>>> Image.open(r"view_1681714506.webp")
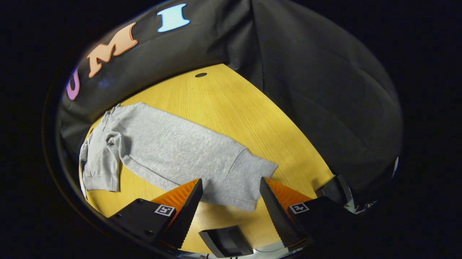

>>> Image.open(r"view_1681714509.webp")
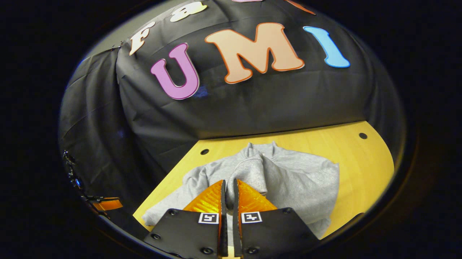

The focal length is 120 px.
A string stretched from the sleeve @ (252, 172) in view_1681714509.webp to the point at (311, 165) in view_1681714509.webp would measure 0.272 m.
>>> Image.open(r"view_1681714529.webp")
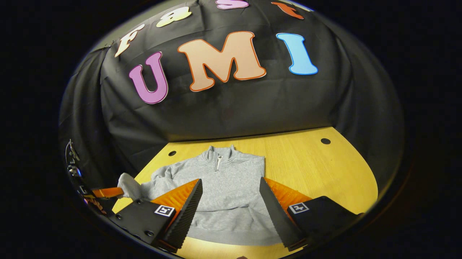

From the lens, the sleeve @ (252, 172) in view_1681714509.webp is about 0.155 m away.
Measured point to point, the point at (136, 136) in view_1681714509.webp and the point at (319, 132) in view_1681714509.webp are 1.164 m apart.
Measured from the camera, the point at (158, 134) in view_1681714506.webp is 0.237 m away.
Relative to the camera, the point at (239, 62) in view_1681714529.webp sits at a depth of 0.445 m.
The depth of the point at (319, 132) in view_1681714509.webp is 0.438 m.
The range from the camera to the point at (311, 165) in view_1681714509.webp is 0.292 m.
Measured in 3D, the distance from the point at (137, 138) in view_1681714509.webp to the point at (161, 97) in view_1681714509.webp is 0.442 m.
